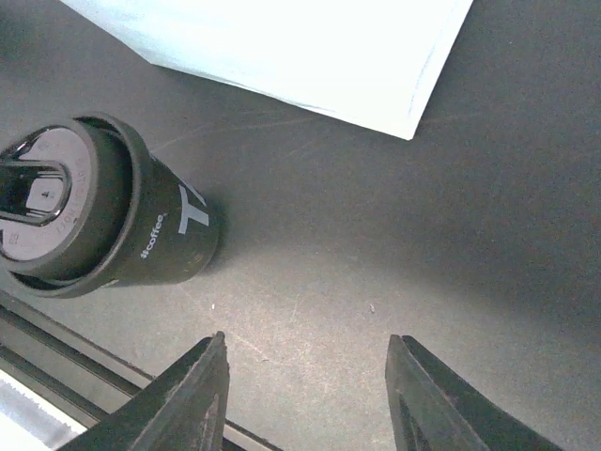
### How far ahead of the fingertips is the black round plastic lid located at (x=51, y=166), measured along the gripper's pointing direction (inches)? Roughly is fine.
Around 3 in forward.

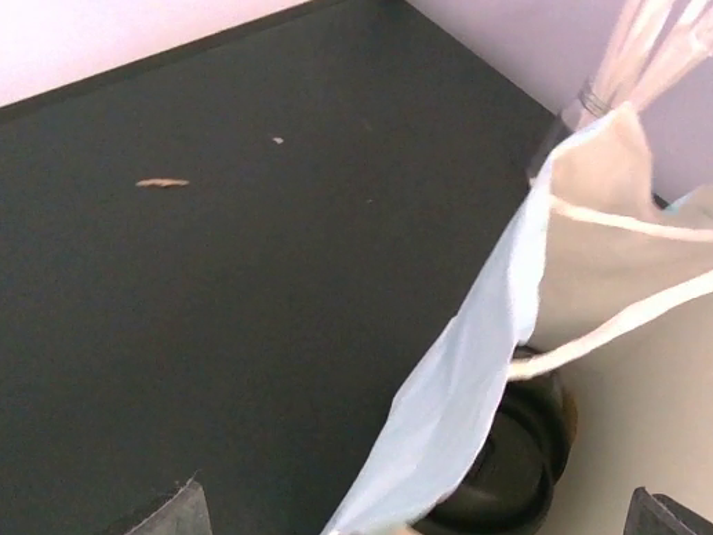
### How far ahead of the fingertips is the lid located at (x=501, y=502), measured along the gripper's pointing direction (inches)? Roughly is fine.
Around 5 in forward.

